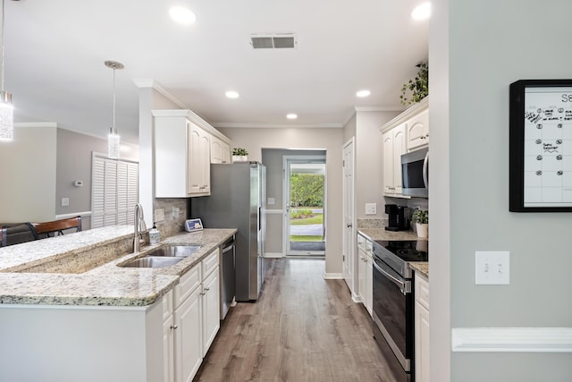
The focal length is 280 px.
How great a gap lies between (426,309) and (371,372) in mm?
917

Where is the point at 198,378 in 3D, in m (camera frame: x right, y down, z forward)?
(-0.65, 1.41, 2.12)

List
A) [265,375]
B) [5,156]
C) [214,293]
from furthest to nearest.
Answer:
[5,156] > [214,293] > [265,375]

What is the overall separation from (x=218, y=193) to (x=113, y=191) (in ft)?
13.3

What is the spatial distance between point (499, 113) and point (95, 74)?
10.3ft

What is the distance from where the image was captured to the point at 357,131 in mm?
3621

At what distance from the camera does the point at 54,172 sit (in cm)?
483

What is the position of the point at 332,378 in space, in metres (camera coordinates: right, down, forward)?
(0.35, 1.42, 2.13)

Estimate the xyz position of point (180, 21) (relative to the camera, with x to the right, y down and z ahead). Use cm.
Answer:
(-66, -106, 176)

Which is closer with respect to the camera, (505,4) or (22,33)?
(505,4)

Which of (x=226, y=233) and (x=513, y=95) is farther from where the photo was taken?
(x=226, y=233)

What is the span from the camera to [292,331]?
2834 mm

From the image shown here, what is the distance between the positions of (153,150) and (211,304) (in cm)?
161

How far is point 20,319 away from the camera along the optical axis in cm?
111

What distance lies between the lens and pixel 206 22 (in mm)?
1785

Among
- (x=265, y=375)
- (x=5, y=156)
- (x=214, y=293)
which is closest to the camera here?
(x=265, y=375)

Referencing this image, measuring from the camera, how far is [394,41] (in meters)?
2.01

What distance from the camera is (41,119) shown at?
4.60 meters

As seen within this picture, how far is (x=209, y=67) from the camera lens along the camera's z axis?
245 centimetres

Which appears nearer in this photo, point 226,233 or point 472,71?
point 472,71

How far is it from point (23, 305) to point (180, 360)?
3.18 ft

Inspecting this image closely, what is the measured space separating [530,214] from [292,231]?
503 cm

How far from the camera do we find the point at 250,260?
3.54 meters
